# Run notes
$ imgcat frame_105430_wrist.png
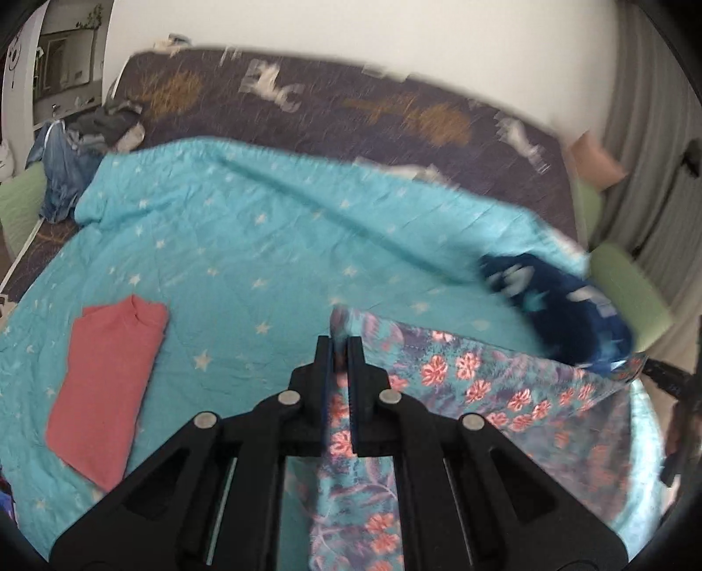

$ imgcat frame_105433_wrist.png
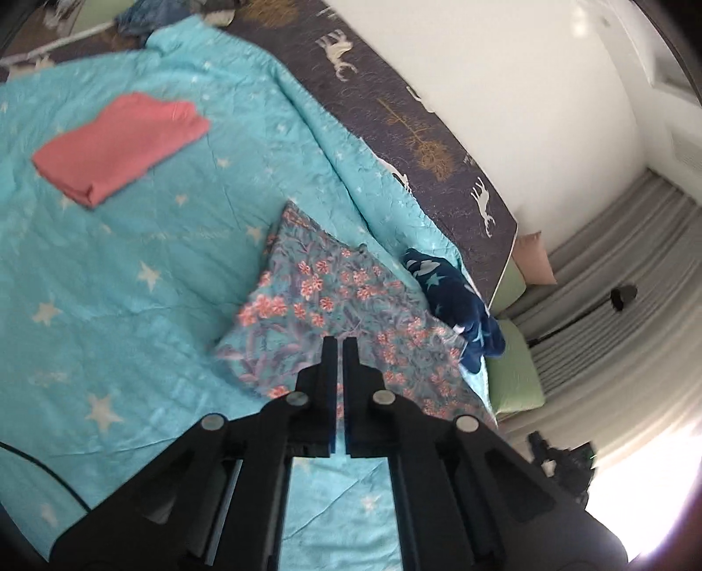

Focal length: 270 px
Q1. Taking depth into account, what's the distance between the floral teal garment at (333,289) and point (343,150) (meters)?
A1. About 0.572 m.

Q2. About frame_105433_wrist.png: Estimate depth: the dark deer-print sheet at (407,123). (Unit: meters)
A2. 0.966 m, roughly.

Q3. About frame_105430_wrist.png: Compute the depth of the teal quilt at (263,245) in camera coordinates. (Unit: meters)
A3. About 0.509 m.

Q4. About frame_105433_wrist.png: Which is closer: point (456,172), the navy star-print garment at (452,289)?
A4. The navy star-print garment at (452,289) is closest.

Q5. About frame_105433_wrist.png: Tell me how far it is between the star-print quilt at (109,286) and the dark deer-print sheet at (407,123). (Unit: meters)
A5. Around 1.132 m.

